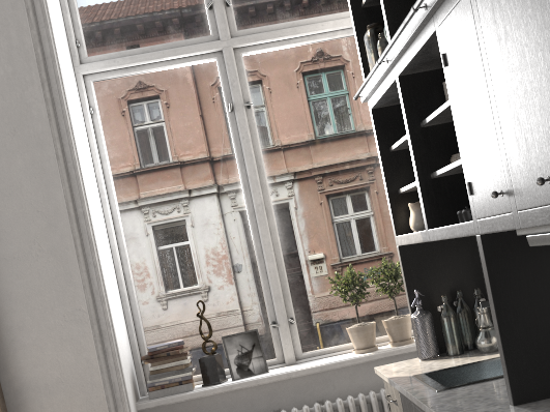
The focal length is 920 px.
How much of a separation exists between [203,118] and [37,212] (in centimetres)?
115

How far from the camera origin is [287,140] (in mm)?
5509

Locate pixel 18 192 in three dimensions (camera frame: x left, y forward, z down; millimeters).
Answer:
(1344, 4929, -69)

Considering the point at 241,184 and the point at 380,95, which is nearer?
the point at 380,95

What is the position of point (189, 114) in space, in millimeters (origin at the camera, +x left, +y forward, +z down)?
(502, 5498, -536)

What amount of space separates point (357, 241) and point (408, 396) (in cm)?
191

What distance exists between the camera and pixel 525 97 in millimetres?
2319

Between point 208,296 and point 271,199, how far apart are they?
69 cm

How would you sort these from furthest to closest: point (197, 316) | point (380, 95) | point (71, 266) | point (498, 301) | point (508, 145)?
point (197, 316) > point (71, 266) > point (380, 95) > point (498, 301) > point (508, 145)

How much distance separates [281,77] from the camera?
5.53 meters

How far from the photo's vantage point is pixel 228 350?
5237 mm

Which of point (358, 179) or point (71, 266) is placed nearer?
point (71, 266)

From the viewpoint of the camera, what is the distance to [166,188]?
5.47m

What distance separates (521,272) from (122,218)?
9.80ft

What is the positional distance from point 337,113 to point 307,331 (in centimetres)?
132

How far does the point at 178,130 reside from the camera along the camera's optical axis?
549cm

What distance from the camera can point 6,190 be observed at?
4925 mm

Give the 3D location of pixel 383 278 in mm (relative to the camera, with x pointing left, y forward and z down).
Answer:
(-634, 5316, 426)

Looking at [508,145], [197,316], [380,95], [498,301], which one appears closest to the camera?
[508,145]

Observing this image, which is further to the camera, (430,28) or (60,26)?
(60,26)

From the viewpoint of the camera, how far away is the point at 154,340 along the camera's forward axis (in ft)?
17.7

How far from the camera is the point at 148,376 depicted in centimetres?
512

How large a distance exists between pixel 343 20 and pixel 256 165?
101cm
